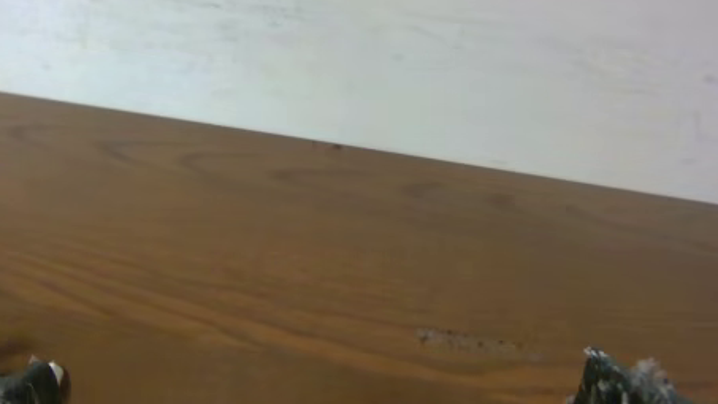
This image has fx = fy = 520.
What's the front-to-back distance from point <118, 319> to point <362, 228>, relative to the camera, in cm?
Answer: Roughly 13.7 cm farther from the camera.
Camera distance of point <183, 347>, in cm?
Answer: The depth is 30.9 cm.
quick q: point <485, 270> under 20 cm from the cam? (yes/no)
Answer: No.
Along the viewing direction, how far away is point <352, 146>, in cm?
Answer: 61.4 cm, roughly.
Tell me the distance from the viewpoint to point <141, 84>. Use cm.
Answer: Point <141, 84> sits about 60.5 cm away.
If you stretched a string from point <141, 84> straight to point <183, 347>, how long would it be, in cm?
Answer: They're about 40.7 cm apart.
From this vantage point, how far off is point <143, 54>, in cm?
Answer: Estimated at 58.9 cm.
